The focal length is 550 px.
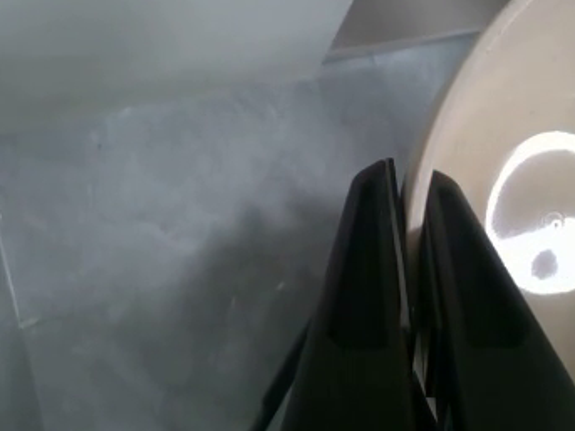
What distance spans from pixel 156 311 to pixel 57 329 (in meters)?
0.122

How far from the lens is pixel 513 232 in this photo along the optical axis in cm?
16.2

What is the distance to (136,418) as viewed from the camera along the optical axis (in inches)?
29.67

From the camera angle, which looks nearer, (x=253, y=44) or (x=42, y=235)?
(x=253, y=44)

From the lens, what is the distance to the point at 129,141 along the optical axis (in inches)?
30.69

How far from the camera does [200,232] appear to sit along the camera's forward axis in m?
0.785

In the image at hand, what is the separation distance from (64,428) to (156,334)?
0.519 feet

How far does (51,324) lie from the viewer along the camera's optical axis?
749 mm

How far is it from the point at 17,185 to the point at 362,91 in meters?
0.493

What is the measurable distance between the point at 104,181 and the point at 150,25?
338mm

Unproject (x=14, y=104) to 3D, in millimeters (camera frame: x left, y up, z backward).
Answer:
(269, 111, -585)

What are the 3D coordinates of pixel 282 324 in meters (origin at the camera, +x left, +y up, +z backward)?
(0.004, -0.155, -0.789)

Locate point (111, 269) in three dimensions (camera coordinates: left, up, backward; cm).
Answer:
(22.9, -7.1, -76.4)

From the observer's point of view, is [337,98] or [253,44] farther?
[337,98]

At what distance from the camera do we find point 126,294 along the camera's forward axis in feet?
2.509

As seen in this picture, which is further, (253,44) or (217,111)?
(217,111)

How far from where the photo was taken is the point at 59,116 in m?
0.653

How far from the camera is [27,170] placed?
0.757 metres

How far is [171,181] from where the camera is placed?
784mm

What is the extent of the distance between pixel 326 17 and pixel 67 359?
21.21 inches

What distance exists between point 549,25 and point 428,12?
2.144 feet
